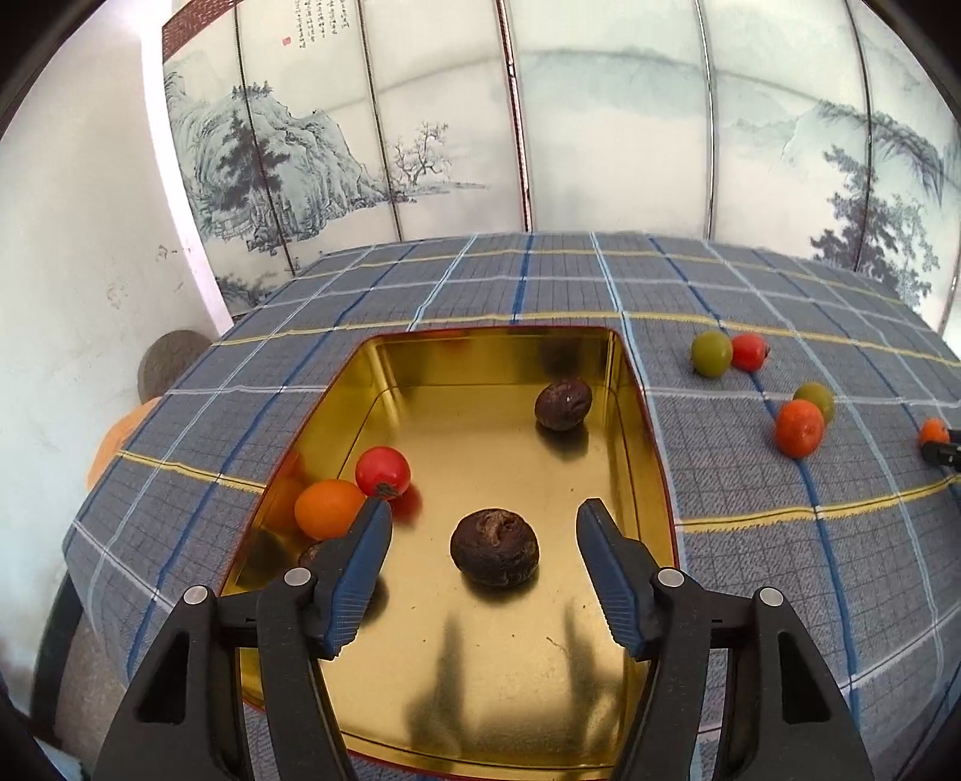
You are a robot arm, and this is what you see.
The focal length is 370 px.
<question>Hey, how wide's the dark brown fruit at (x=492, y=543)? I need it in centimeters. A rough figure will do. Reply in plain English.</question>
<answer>The physical width of the dark brown fruit at (x=492, y=543) comes out to 4cm.</answer>
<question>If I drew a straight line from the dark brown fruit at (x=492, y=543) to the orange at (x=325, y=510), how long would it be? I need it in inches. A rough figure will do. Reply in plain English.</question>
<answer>The estimated distance from the orange at (x=325, y=510) to the dark brown fruit at (x=492, y=543) is 3in.</answer>
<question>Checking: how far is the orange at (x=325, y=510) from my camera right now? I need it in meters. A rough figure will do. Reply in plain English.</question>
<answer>The camera is separated from the orange at (x=325, y=510) by 0.16m.</answer>
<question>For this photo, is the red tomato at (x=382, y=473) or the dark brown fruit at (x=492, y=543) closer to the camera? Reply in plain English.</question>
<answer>Of the red tomato at (x=382, y=473) and the dark brown fruit at (x=492, y=543), the one in front from the camera's view is the dark brown fruit.</answer>
